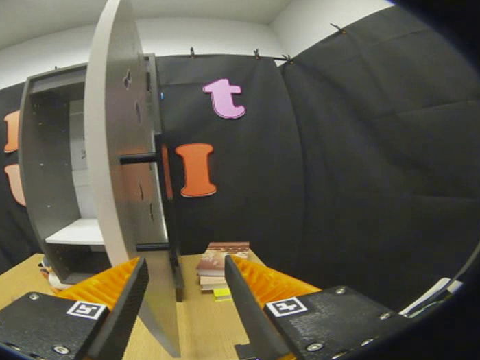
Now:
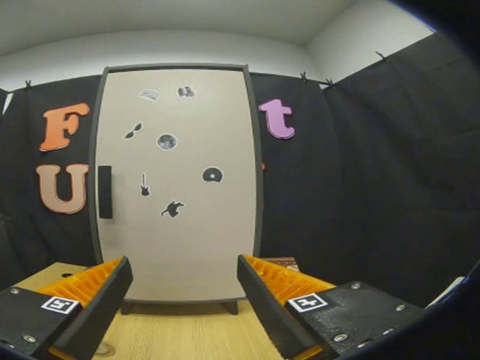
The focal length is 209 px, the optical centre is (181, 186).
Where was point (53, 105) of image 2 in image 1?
[12, 108]
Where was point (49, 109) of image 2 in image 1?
[8, 113]
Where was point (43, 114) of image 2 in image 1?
[4, 118]
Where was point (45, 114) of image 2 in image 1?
[6, 117]
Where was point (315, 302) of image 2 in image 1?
on the gripper
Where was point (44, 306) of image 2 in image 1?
on the gripper
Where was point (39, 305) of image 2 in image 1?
on the gripper
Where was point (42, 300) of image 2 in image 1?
on the gripper
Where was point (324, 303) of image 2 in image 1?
on the gripper
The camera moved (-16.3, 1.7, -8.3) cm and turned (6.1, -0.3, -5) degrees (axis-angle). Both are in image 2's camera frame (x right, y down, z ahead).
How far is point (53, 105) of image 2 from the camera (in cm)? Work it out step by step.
Match in image 1: (12, 108)
Lens distortion: too large to triangulate
Depth by eye ≈ 81.8 cm
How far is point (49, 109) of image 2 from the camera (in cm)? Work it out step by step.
Match in image 1: (8, 113)
Lens distortion: too large to triangulate
Depth by eye ≈ 81.2 cm
